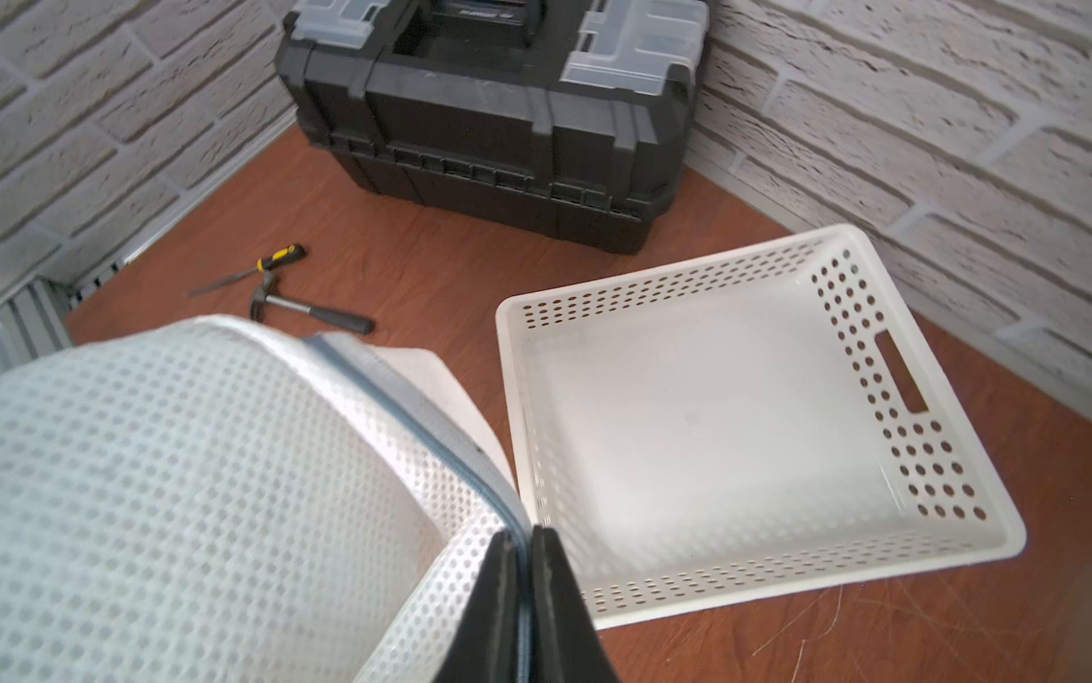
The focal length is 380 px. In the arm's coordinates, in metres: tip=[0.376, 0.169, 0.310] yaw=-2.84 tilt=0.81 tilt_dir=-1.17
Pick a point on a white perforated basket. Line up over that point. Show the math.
White perforated basket: pixel (729, 465)
Spot straight below the gripper: (529, 553)
Error right in the picture ≈ 0.166 m
Error up in the picture ≈ 0.031 m
Picture right, in the arm's axes = (cos(yaw), sin(yaw)) = (cos(-2.84), sin(-2.84)) = (-0.955, -0.297)
Picture up, in the arm's axes = (-sin(yaw), cos(yaw)) = (0.297, -0.955)
Move = error right × picture right + error up × picture up = 0.166 × (-0.955, -0.297) + 0.031 × (0.297, -0.955) = (-0.149, -0.079) m
Goal = tip + move = (0.376, 0.169) + (-0.149, -0.079) = (0.227, 0.090) m
Distance to move = √((-0.149)² + (-0.079)²) = 0.169 m
Already lined up (within 0.02 m)? 0.169 ≥ 0.02, so no
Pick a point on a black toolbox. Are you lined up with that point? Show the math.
Black toolbox: pixel (513, 112)
Spot straight below the gripper: (529, 553)
Error right in the picture ≈ -0.029 m
Error up in the picture ≈ 0.291 m
Picture right, in the arm's axes = (cos(yaw), sin(yaw)) = (cos(-2.84), sin(-2.84)) = (-0.955, -0.297)
Picture up, in the arm's axes = (-sin(yaw), cos(yaw)) = (0.297, -0.955)
Move = error right × picture right + error up × picture up = -0.029 × (-0.955, -0.297) + 0.291 × (0.297, -0.955) = (0.114, -0.269) m
Goal = tip + move = (0.376, 0.169) + (0.114, -0.269) = (0.490, -0.100) m
Distance to move = √(0.114² + (-0.269)²) = 0.292 m
Lined up (within 0.02 m)? 0.292 ≥ 0.02, so no
